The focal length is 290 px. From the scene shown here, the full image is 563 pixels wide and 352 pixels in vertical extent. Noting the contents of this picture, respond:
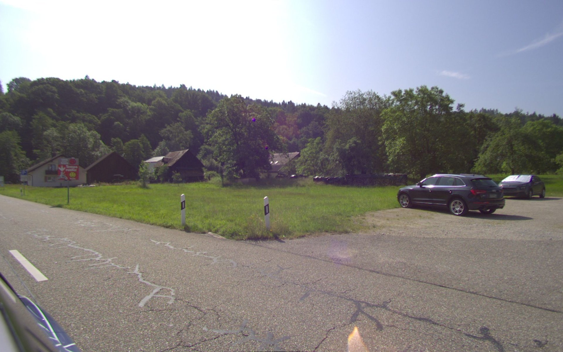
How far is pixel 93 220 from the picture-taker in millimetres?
11161

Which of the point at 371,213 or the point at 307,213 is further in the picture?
the point at 371,213

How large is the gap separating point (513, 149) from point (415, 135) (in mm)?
16475

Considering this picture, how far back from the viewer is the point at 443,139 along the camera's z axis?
35480 mm

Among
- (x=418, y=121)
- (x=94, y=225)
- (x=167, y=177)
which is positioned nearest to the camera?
(x=94, y=225)

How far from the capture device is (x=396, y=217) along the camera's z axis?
11238 millimetres

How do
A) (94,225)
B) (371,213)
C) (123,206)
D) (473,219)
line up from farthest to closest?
(123,206) → (371,213) → (473,219) → (94,225)

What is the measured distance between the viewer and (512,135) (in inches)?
1515

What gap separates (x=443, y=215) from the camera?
39.6ft

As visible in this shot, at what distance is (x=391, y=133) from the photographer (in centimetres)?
3923

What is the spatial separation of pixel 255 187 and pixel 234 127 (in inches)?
458

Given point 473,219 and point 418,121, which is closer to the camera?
point 473,219

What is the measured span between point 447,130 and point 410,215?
1110 inches

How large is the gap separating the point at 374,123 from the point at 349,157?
430 inches

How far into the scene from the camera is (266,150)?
189 feet

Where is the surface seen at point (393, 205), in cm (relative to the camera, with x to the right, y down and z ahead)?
(585, 148, 1477)

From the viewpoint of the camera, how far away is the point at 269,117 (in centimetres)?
5767

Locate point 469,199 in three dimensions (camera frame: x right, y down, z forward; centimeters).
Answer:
(733, 90, 1119)

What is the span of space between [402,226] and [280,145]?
48.5m

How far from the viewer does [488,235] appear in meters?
7.42

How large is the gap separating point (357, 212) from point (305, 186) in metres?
29.7

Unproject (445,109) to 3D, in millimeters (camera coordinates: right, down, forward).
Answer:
(20168, -7593, 35111)

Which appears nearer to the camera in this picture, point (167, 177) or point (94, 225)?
point (94, 225)
